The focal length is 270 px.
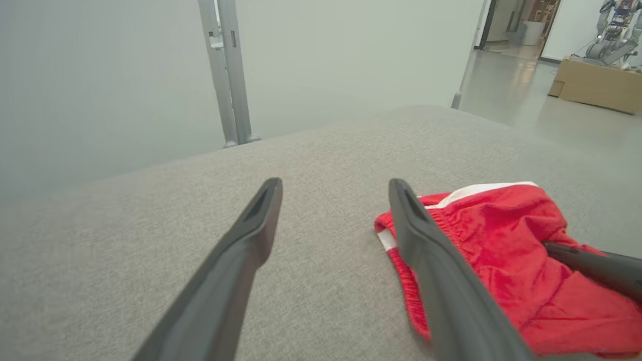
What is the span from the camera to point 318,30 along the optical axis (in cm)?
69.8

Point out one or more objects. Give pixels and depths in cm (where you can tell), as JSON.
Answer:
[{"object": "cardboard box", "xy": [605, 83], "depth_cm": 181.1}, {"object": "white band", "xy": [473, 190]}]

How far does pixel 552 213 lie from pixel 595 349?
111 mm

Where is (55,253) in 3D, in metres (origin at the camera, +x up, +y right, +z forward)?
(-0.065, -0.235, 0.230)

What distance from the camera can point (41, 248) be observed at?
23.5 centimetres

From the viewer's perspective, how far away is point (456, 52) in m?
1.023

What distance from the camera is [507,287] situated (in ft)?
0.627

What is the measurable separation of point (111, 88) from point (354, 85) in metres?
0.637

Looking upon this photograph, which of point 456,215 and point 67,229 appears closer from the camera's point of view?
point 456,215

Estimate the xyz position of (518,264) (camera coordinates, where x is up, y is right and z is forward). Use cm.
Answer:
(-6.6, 15.4, 20.2)

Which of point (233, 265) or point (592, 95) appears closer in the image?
point (233, 265)

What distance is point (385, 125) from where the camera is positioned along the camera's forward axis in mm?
498

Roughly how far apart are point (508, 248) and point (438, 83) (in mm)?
1017

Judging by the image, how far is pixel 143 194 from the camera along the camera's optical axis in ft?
1.005

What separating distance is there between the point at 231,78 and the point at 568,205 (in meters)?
0.677

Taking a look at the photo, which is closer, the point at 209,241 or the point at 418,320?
the point at 418,320

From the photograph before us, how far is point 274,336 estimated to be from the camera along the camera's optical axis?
0.590 ft

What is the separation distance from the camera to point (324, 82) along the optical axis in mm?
786
